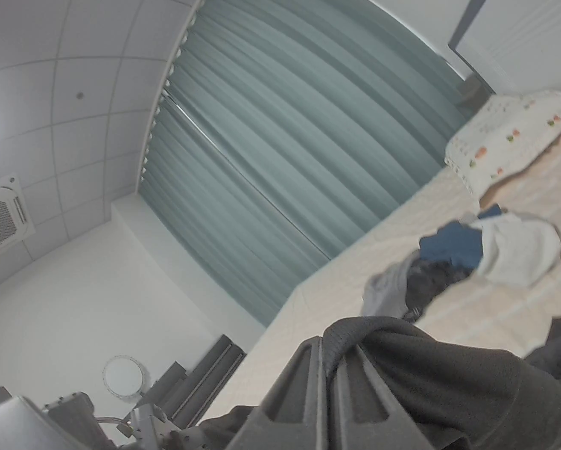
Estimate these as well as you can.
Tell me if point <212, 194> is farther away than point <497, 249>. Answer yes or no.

Yes

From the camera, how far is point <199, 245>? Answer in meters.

Around 2.87 m

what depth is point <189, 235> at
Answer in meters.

Around 2.91 m

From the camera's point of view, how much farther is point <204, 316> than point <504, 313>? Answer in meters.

Around 2.48 m

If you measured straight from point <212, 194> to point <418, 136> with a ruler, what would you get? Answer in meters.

Around 2.01 m

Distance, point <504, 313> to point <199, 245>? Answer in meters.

Around 3.00 m

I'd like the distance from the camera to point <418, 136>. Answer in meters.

Around 1.21 m

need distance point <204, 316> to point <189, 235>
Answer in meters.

Around 1.06 m

